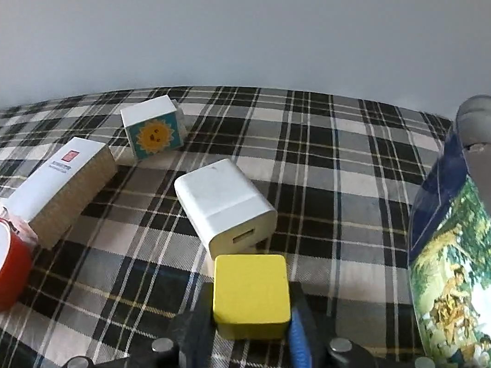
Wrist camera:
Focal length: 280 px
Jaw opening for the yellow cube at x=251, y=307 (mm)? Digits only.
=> 28
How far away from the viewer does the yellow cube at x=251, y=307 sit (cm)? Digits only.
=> 10.0
